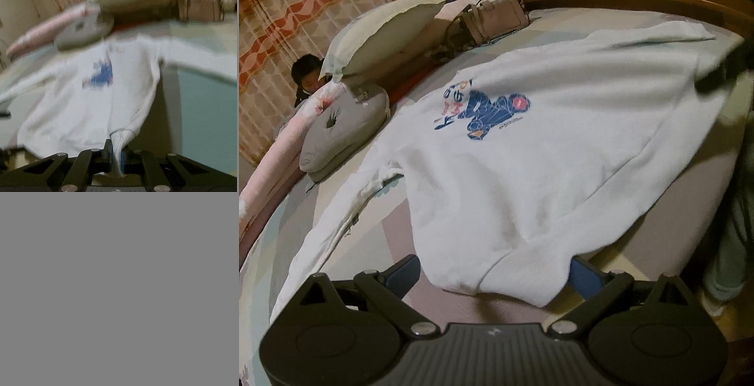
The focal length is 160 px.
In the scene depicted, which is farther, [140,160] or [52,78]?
[52,78]

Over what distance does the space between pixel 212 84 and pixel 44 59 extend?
0.82 metres

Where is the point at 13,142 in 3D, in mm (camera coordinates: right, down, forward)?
(-271, 116, 327)

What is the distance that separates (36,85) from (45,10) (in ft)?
8.95

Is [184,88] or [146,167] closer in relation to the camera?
[146,167]

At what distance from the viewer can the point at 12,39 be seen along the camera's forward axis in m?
1.83

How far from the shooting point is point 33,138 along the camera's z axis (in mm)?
284

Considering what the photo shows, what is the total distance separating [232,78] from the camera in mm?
275

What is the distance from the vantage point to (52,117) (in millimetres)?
335

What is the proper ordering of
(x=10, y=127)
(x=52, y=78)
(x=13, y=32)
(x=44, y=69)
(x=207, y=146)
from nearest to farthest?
(x=207, y=146) → (x=10, y=127) → (x=52, y=78) → (x=44, y=69) → (x=13, y=32)

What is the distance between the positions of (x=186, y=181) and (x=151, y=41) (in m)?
0.47

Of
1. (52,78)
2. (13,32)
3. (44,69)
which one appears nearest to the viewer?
(52,78)

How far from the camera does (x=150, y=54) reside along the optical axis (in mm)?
383

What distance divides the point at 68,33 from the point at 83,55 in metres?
0.26

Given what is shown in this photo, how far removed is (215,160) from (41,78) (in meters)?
0.63

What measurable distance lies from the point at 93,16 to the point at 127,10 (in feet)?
0.63

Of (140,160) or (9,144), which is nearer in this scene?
(140,160)

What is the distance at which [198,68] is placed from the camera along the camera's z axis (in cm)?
33.5

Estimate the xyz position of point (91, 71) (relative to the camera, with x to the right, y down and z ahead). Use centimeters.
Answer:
(-8.2, -7.5, 47.2)

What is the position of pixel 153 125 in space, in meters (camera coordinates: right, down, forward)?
(0.059, 0.048, 0.254)

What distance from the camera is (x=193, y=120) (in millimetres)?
234

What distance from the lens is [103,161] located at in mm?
87

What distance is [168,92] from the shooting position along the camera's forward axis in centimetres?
30.6
